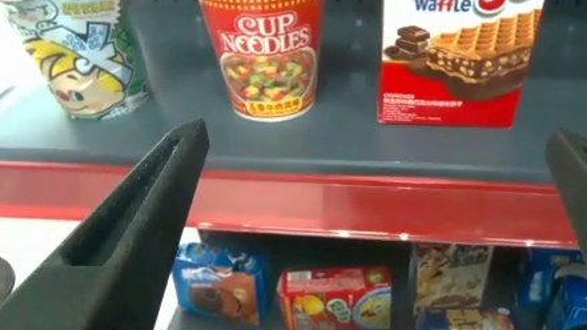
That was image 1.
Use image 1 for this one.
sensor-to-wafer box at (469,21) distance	25.7 centimeters
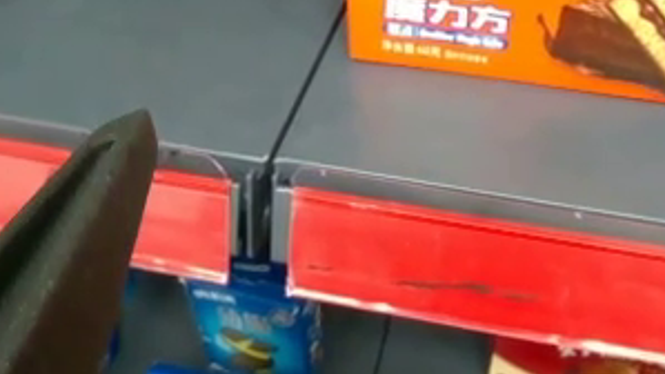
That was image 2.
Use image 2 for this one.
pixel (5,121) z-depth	27.8 centimeters
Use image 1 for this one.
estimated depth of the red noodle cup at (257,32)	27.9 centimeters
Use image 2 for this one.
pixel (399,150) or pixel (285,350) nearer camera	pixel (399,150)
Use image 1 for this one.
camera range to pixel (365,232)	28.1 centimeters
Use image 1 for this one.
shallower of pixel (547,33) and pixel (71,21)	pixel (71,21)
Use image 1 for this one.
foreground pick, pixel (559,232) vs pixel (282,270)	pixel (559,232)
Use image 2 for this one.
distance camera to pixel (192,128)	26.8 centimeters
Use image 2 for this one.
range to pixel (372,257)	24.6 centimeters
